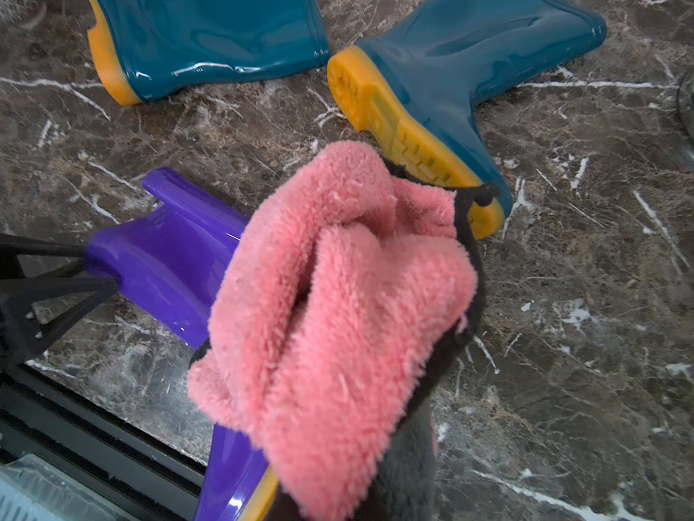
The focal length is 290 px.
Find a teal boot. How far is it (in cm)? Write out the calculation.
Pixel: (165, 46)
Endpoints: (92, 52), (328, 52)
Size in the image = 328 − 92 = 236 px
True size ≈ 27.3 cm
Depth = focal length × true size / size in the image = 290 × 27.3 / 236 = 33.5 cm
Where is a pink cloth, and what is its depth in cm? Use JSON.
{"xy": [350, 283], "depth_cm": 7.1}
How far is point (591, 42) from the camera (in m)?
0.323
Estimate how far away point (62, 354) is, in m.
0.326
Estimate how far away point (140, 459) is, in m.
0.296
